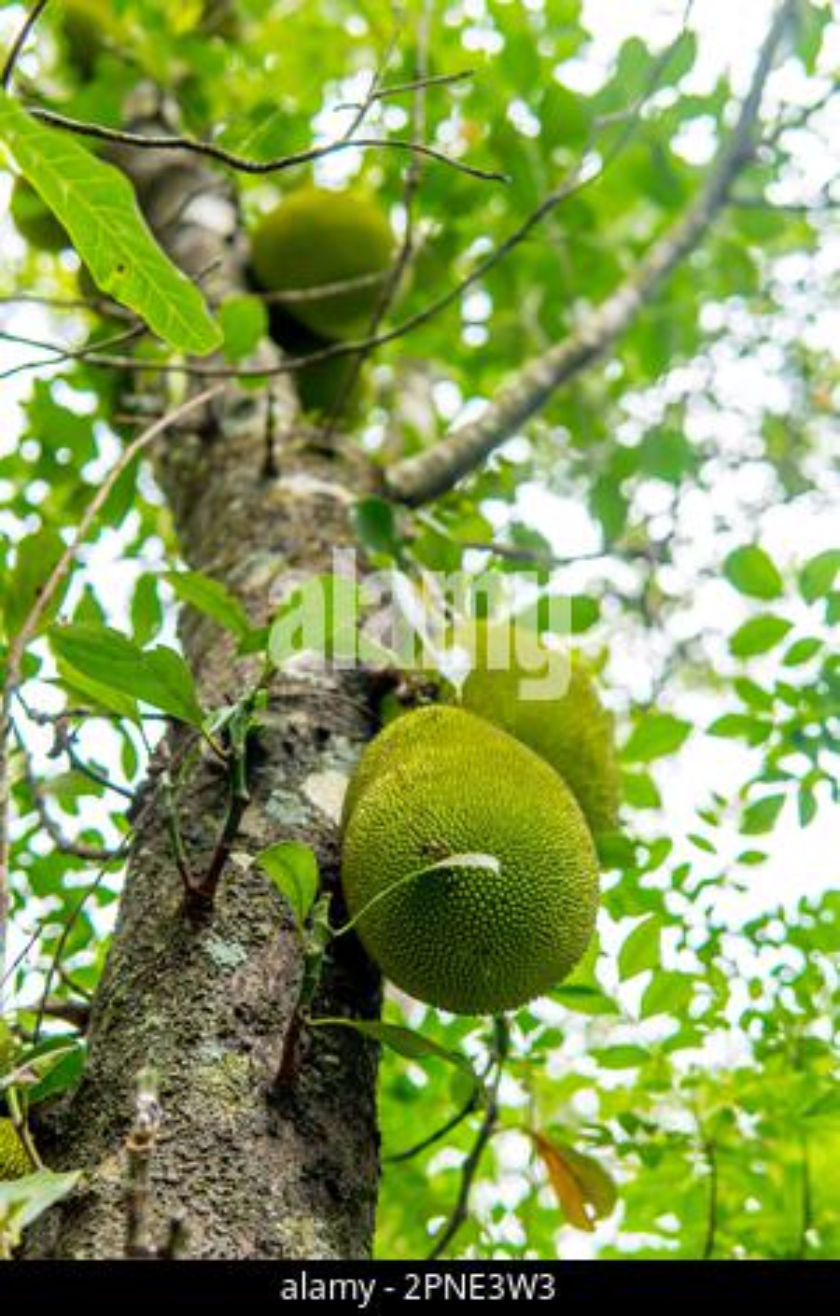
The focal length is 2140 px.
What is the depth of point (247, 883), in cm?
220.2
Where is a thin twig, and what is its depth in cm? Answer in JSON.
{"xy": [253, 163], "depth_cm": 208.1}
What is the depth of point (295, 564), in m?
2.856
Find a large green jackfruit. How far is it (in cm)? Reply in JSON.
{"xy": [480, 900], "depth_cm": 219.7}
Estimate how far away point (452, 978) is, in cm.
222.0
